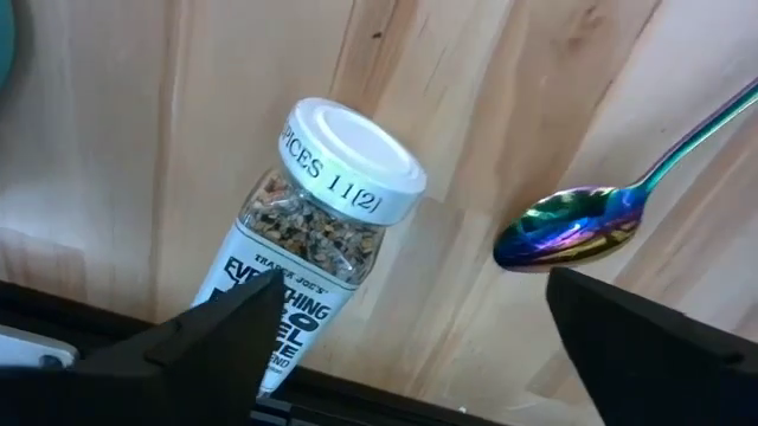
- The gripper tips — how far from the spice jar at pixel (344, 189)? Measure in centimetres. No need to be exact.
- The spice jar at pixel (344, 189) is located 3 cm from the end effector's fingertips.
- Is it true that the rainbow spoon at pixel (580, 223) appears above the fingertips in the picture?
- Yes.
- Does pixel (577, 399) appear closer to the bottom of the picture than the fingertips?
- Yes.
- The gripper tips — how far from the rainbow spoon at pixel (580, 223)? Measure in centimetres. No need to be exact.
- The rainbow spoon at pixel (580, 223) is located 6 cm from the end effector's fingertips.
